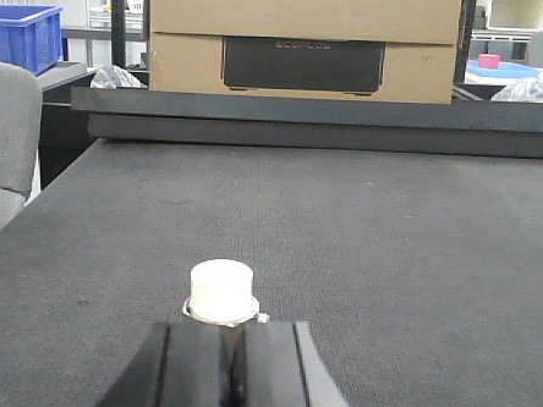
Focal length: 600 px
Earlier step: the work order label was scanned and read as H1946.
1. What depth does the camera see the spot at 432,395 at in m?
0.378
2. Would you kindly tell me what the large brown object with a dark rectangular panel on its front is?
It is a cardboard box.
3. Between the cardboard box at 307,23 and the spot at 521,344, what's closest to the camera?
spot at 521,344
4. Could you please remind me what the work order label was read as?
The work order label was read as H1946.
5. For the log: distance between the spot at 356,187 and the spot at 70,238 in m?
0.360
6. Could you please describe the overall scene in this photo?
The photo looks across a dark, flat work surface, with the gripper's dark fingers at the bottom edge and a small white round object just beyond their tips. A dark raised bar runs along the far side of the surface, with a brown carton behind it. Part of a grey, rounded object shows at the left, and other items are visible in the background.
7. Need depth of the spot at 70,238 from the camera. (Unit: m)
0.563
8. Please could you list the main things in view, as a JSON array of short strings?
["gripper fingers", "white round object", "dark work surface", "dark raised bar", "cardboard box", "blue bin", "clear plastic wrapping", "grey rounded object", "pink object"]
